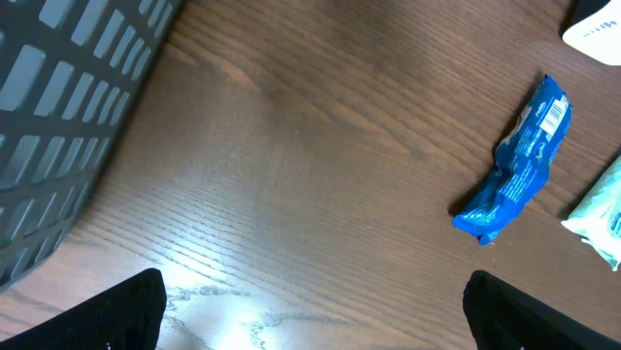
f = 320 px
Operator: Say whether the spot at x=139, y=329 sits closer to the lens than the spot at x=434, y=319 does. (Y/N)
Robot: Y
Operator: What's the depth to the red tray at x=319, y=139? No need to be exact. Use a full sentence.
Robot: I can't tell, because I don't see any red tray.
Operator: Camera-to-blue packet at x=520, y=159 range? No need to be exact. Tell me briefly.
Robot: I'd estimate 30 centimeters.
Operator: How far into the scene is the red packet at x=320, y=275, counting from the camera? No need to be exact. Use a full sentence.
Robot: I can't answer that: there isn't a red packet in the photo.
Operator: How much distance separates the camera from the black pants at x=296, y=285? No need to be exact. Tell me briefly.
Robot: No black pants in view, so I can't say.
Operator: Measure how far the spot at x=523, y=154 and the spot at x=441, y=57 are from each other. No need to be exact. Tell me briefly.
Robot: Straight line: 12 centimeters.
